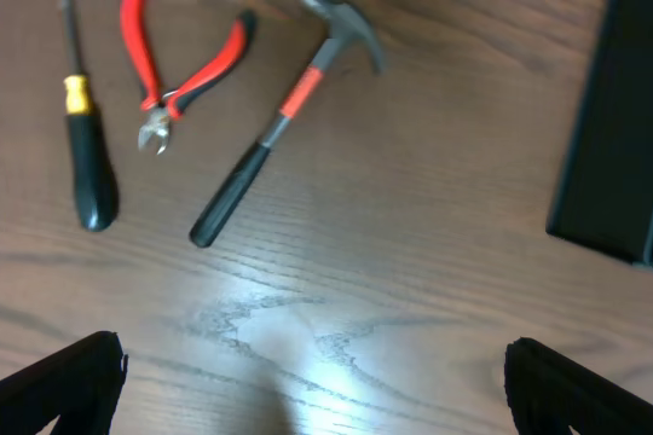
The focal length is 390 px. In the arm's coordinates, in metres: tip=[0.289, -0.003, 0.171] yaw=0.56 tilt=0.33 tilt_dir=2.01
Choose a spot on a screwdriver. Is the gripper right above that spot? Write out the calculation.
Screwdriver: pixel (97, 198)
Going straight down, the gripper lands at: (303, 232)
Error right in the image ≈ -0.133 m
Error up in the image ≈ 0.023 m
Image right, in the arm's axes = (cos(yaw), sin(yaw)) = (cos(0.56), sin(0.56)) = (0.847, 0.531)
Image up, in the arm's axes = (-sin(yaw), cos(yaw)) = (-0.531, 0.847)
Move = error right × image right + error up × image up = -0.133 × (0.847, 0.531) + 0.023 × (-0.531, 0.847) = (-0.125, -0.051) m
New position = tip + move = (0.289, -0.003) + (-0.125, -0.051) = (0.164, -0.054) m
Length of the move = √((-0.125)² + (-0.051)²) = 0.135 m
Lined up (within 0.02 m)? 0.135 ≥ 0.02, so no
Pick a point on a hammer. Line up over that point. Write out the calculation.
Hammer: pixel (350, 25)
Going straight down, the gripper lands at: (303, 232)
Error right in the image ≈ 0.028 m
Error up in the image ≈ 0.133 m
Image right, in the arm's axes = (cos(yaw), sin(yaw)) = (cos(0.56), sin(0.56)) = (0.847, 0.531)
Image up, in the arm's axes = (-sin(yaw), cos(yaw)) = (-0.531, 0.847)
Move = error right × image right + error up × image up = 0.028 × (0.847, 0.531) + 0.133 × (-0.531, 0.847) = (-0.047, 0.128) m
New position = tip + move = (0.289, -0.003) + (-0.047, 0.128) = (0.242, 0.125) m
Length of the move = √((-0.047)² + 0.128²) = 0.136 m
Already lined up (within 0.02 m)? 0.136 ≥ 0.02, so no
